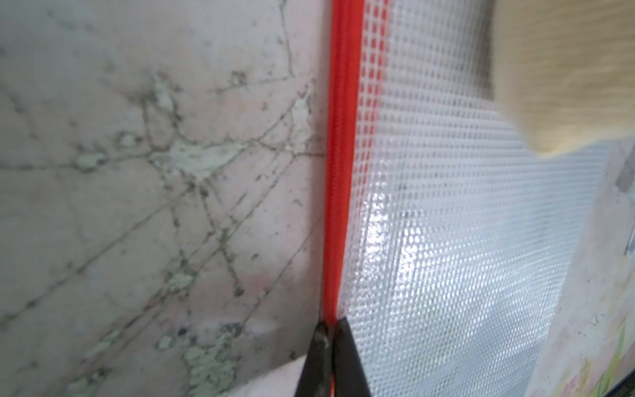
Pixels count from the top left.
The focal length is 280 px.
Of the surface at (340, 287) and the surface at (24, 137), the one nearer the lens is the surface at (24, 137).
Of the two, the surface at (623, 338) and the surface at (516, 252), the one nearest the camera is the surface at (516, 252).
The camera depth at the surface at (139, 160) is 6.3 centimetres.
Of the surface at (580, 49) and the surface at (598, 228), the one in front from the camera's view is the surface at (580, 49).
The estimated distance from the surface at (580, 49) to the surface at (139, 160) is 9.9 centimetres.
Going straight from the surface at (598, 228) to the surface at (623, 338) covers 19.9 centimetres.
Going straight from the surface at (340, 287) to the surface at (516, 252) covers 9.4 centimetres.
